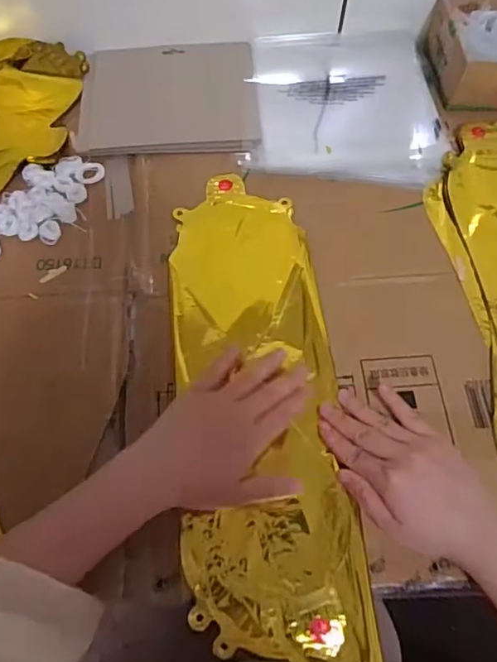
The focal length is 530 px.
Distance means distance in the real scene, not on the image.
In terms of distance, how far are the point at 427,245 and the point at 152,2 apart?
442mm

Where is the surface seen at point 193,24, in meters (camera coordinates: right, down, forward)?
(-0.071, -0.393, 0.628)

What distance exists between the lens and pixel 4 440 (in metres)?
0.46

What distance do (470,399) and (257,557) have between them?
221 millimetres

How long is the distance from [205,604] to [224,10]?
2.075 ft

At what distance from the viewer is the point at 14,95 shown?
0.59m

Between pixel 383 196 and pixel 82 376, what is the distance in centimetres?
35.0

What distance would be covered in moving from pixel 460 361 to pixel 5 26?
626 millimetres

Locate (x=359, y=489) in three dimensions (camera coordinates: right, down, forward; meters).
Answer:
(0.085, 0.118, 0.443)

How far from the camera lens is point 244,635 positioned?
42.6cm

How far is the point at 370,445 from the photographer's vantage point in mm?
444

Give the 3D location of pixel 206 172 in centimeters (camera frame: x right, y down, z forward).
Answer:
(-4.5, -17.2, 55.4)

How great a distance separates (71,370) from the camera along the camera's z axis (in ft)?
1.59

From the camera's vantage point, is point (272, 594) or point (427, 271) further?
point (427, 271)

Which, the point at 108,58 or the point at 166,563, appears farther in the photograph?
the point at 108,58

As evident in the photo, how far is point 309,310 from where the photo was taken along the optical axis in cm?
50.1

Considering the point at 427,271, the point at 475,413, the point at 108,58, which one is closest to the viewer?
the point at 475,413

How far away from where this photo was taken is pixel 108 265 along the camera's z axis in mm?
522

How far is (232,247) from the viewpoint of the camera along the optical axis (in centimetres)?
52.1

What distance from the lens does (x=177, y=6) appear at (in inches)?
24.06

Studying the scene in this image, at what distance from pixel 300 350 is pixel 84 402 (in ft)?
0.64

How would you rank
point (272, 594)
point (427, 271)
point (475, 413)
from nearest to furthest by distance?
point (272, 594) → point (475, 413) → point (427, 271)

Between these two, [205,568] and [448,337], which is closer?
[205,568]
